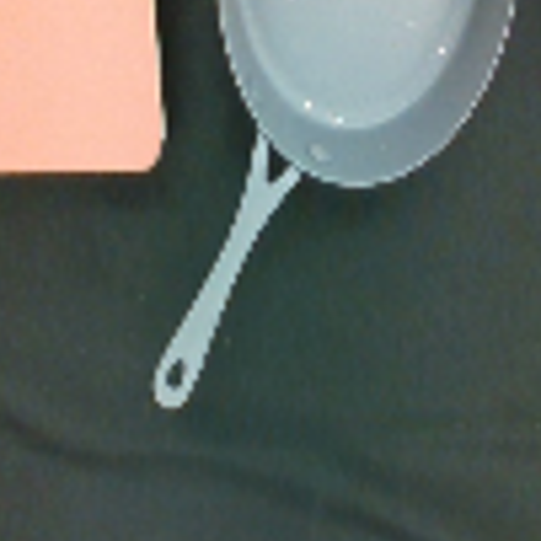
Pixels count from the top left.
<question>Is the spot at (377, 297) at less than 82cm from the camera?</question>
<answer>Yes</answer>
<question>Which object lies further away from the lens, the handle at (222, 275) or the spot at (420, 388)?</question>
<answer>The spot at (420, 388) is the more distant one.</answer>
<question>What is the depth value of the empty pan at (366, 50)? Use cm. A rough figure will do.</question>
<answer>Somewhere near 30cm.</answer>
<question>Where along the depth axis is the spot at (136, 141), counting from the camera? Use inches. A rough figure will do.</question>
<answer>It's roughly 11in from the lens.</answer>
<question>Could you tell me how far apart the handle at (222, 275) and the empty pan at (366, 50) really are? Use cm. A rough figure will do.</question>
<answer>Around 10cm.</answer>
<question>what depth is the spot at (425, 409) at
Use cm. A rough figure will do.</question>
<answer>Maybe 34cm.</answer>
